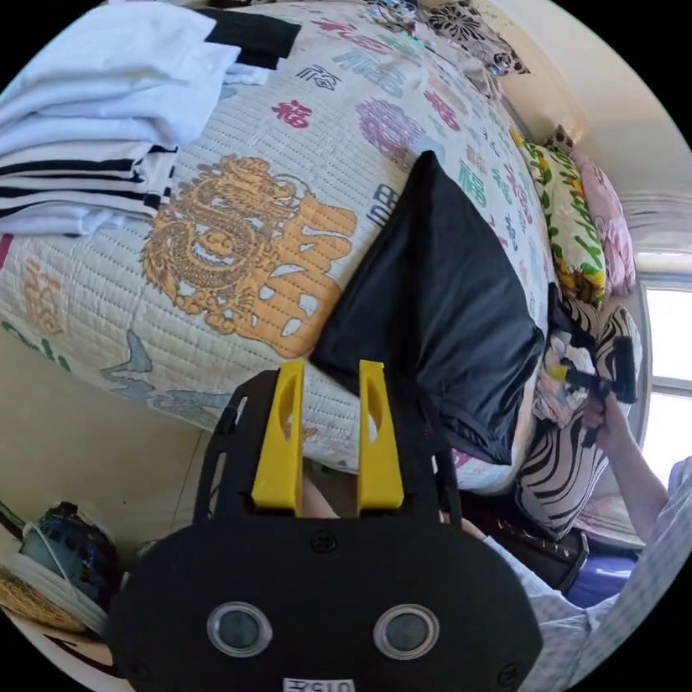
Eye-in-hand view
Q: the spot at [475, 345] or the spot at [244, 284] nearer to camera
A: The spot at [244, 284] is closer.
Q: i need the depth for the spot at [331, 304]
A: 22.9 cm or so.
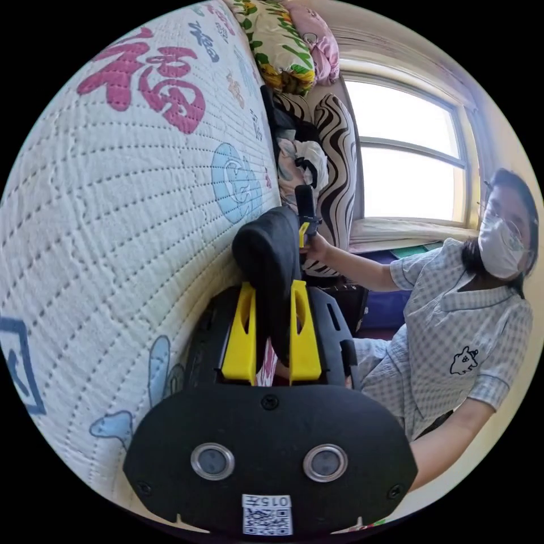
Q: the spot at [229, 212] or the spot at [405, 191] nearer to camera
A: The spot at [229, 212] is closer.
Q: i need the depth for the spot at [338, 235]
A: 66.6 cm or so.
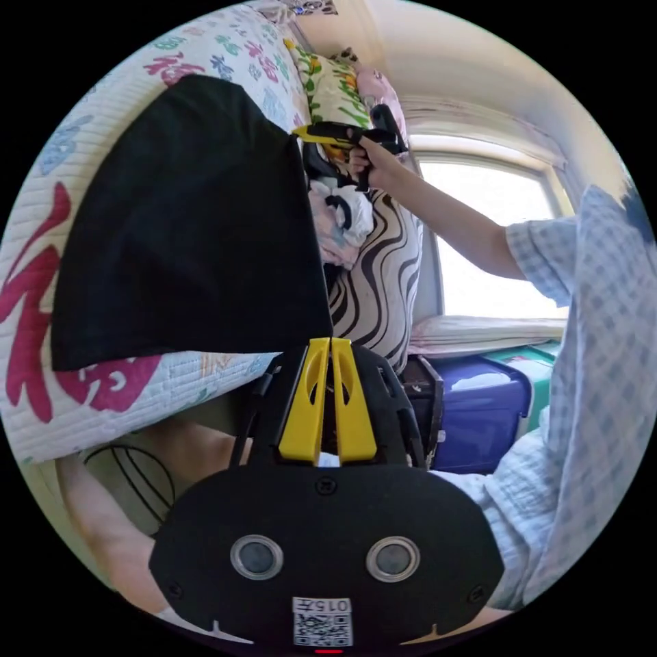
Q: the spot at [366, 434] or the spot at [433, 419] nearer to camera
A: The spot at [366, 434] is closer.
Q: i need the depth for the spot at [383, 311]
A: 57.1 cm or so.
